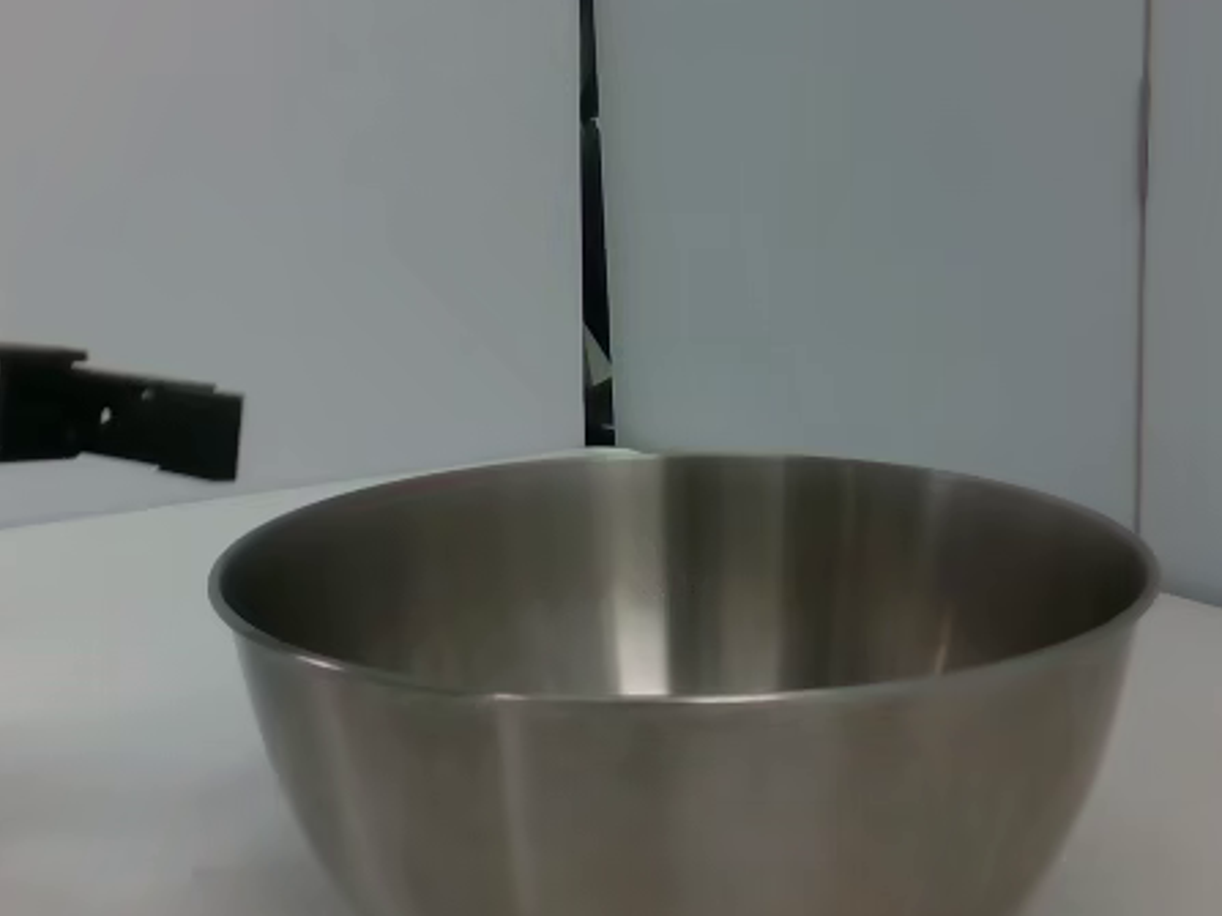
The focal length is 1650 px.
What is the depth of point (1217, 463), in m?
0.65
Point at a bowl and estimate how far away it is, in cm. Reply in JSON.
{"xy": [660, 742], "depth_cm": 30.0}
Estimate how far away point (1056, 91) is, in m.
0.69
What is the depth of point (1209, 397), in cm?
64.4
